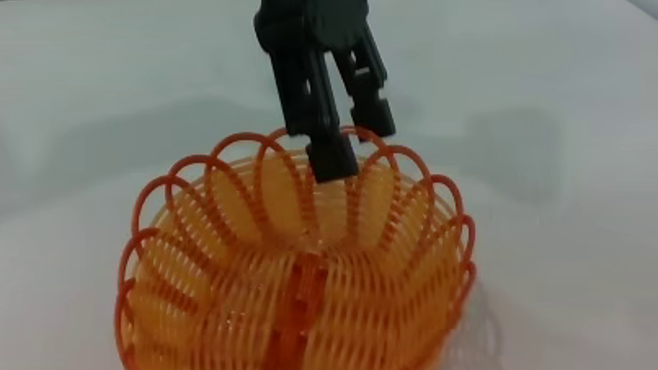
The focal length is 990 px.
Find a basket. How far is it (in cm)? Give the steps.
Location: (284, 302)
Edge pixels: (118, 301), (472, 284)
Size in the image = √((472 − 118)² + (301 − 284)²) = 354 px
True size ≈ 13.9 cm
Depth = focal length × true size / size in the image = 990 × 13.9 / 354 = 38.9 cm
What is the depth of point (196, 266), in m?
0.43
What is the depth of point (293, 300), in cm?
41.6
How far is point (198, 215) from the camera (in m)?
0.45
